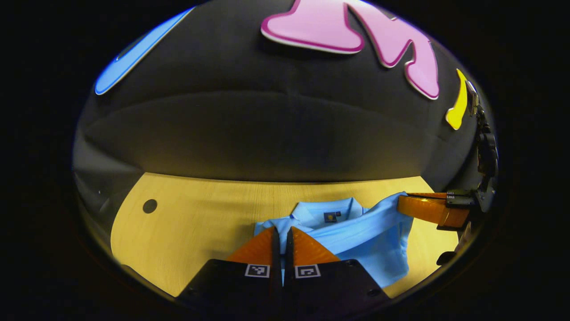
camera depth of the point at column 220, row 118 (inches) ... 7
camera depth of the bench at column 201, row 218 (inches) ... 10
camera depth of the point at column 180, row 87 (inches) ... 5
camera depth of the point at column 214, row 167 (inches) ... 11
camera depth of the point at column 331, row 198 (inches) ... 13
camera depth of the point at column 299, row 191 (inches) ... 14
